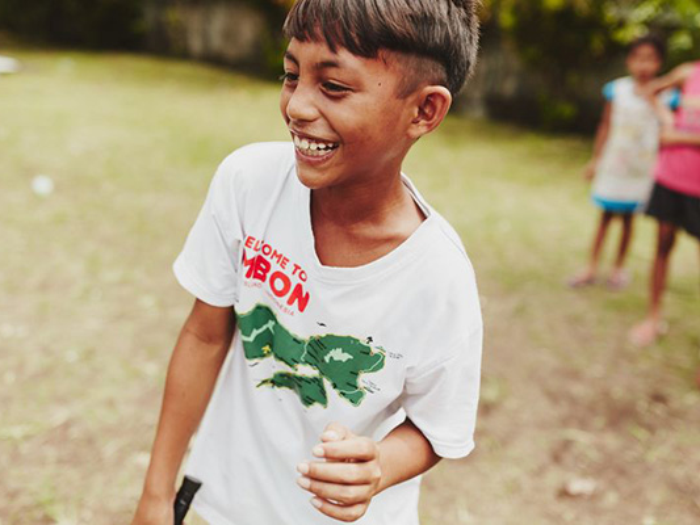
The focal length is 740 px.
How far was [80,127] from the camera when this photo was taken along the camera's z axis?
8.56 m

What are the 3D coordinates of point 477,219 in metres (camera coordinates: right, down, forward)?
(1.13, -0.38, 6.61)

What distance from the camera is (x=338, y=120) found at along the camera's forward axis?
1.26 meters

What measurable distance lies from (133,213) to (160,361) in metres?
2.43

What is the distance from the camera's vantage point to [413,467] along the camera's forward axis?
1.39m

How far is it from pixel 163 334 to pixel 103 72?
33.6 ft

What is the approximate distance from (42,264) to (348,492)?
418 cm

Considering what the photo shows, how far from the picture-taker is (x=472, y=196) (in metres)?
7.34

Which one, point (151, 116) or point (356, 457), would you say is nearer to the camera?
point (356, 457)

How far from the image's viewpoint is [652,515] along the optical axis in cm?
307

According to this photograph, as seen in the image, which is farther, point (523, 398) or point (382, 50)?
point (523, 398)

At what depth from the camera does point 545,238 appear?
641 cm

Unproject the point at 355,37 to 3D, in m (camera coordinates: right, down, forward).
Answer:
(0.01, -0.37, 1.21)

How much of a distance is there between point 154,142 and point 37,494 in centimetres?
605

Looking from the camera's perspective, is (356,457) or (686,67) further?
(686,67)

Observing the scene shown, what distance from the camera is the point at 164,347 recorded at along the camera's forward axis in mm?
3954

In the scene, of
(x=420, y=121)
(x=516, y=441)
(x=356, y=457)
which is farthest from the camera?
(x=516, y=441)

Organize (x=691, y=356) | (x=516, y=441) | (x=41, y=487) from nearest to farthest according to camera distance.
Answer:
(x=41, y=487) < (x=516, y=441) < (x=691, y=356)

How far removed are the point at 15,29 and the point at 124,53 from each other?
4.06 meters

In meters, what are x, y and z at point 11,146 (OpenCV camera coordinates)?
(-3.41, -1.17, 7.41)

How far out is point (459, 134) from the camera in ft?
34.0

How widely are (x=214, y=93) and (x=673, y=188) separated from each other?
29.8ft

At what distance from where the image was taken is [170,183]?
22.5ft
